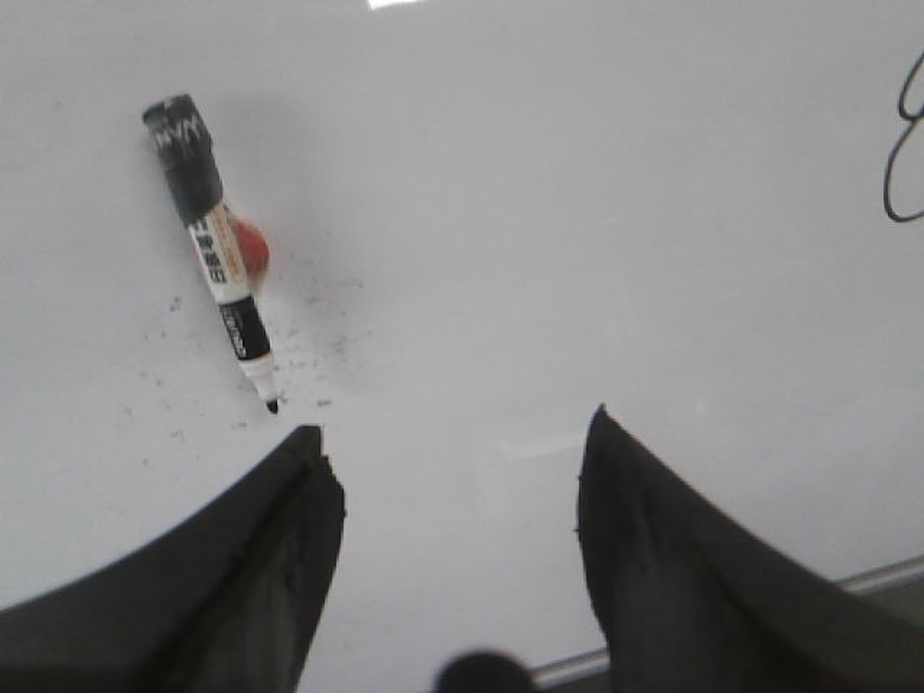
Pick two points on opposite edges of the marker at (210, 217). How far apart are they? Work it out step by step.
Real size ≈ 12.3 cm
Edge pixels: (166, 100), (275, 386)
Apparent size = √((275 - 166)² + (386 - 100)²) = 306 px
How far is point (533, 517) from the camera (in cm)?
38.7
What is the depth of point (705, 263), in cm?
34.8
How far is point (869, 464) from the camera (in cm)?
41.1
